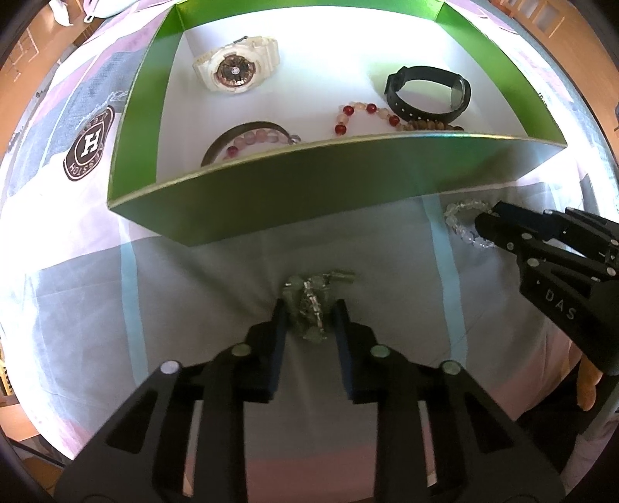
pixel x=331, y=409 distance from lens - 113 millimeters.
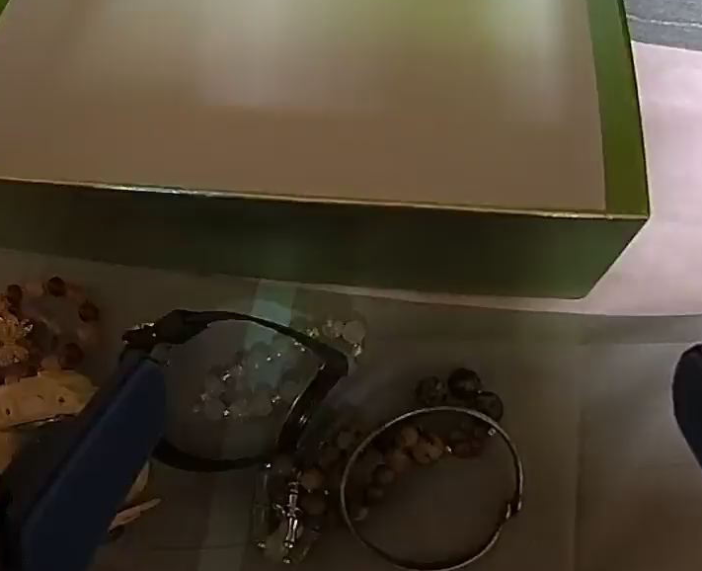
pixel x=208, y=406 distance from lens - 212 millimeters.
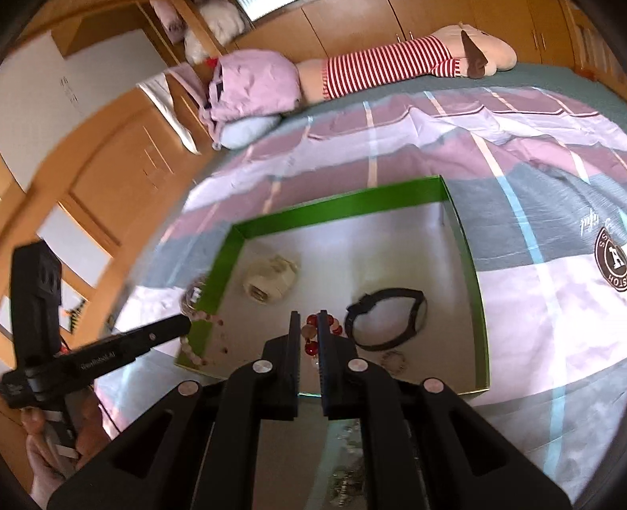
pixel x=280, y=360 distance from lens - 81 millimeters.
